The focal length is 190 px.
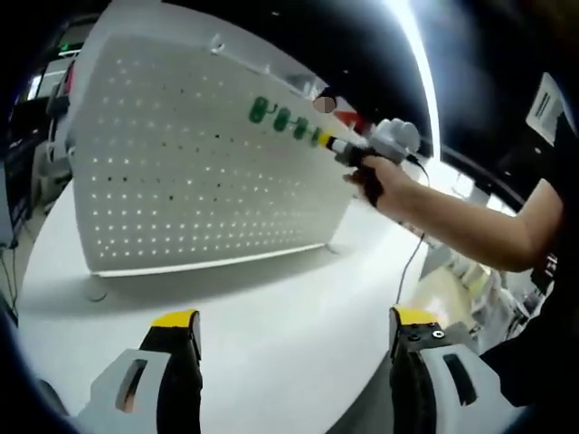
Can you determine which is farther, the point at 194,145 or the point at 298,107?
the point at 298,107

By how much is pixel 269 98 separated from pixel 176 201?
21.9cm

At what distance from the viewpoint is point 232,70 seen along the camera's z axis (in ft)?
0.653

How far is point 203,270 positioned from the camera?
354 millimetres

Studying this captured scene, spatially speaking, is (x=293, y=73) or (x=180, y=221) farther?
(x=293, y=73)

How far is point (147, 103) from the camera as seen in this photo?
0.153m

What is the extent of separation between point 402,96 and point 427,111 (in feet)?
2.071

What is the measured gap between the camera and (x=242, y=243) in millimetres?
409

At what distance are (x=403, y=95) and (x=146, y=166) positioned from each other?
398.0cm

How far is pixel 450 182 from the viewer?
3880 mm

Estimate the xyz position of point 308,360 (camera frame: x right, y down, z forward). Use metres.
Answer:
(0.026, 0.230, 0.257)

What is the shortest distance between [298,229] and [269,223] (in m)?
0.112

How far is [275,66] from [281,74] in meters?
0.198

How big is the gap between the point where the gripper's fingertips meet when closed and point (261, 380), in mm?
195

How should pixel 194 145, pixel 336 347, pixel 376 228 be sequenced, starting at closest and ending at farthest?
pixel 194 145, pixel 336 347, pixel 376 228

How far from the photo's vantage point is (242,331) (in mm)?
270

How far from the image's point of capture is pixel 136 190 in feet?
0.665

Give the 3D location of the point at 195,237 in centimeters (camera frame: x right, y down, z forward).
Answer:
(-17.5, 2.9, 31.7)

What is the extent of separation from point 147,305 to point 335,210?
1.825ft

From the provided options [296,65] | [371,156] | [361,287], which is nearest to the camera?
[371,156]

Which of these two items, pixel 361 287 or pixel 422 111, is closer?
pixel 361 287

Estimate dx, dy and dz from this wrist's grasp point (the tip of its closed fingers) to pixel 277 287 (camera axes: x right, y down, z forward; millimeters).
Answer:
(-30, 94, 275)

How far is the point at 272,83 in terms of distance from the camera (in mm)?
251

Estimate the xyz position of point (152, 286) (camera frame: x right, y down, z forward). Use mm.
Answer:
(-247, 114, 259)

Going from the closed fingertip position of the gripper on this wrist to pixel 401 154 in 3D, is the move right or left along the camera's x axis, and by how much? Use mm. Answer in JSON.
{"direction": "right", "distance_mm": 168}

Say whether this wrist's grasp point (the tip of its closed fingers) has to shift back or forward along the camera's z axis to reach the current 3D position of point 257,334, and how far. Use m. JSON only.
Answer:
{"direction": "forward", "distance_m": 0.151}

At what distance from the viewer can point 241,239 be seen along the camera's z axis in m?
0.398
